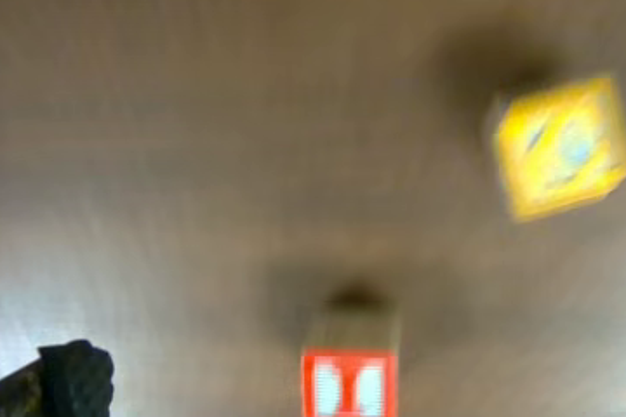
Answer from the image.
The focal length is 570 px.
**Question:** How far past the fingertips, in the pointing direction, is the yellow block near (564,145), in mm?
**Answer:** 83

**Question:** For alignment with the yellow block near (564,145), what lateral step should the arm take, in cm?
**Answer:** 5.3 to the right

